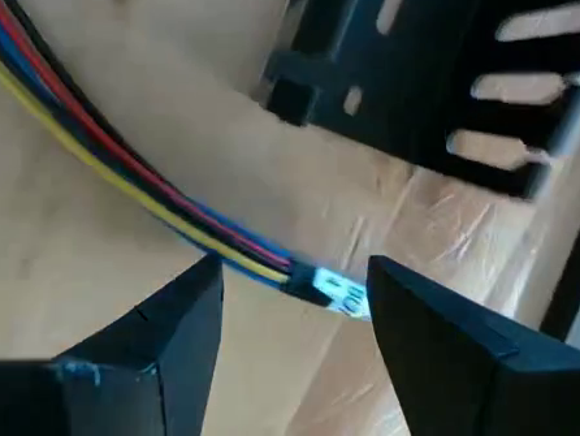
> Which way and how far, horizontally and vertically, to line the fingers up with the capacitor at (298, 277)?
I can't spot any capacitor.
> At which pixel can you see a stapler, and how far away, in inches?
There isn't a stapler in this view.
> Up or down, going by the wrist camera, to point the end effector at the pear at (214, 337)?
This image doesn't seem to have a pear in it.
